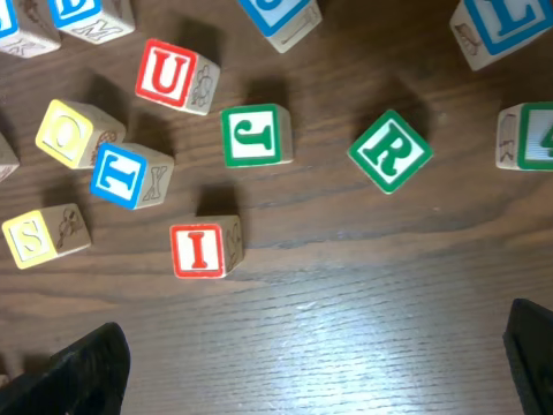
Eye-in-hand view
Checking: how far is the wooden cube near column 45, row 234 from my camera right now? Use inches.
8.6 inches.
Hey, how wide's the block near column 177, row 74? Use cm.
4.0 centimetres.
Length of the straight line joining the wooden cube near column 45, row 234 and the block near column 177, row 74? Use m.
0.125 metres.
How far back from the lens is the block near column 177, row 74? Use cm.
19.2 centimetres.
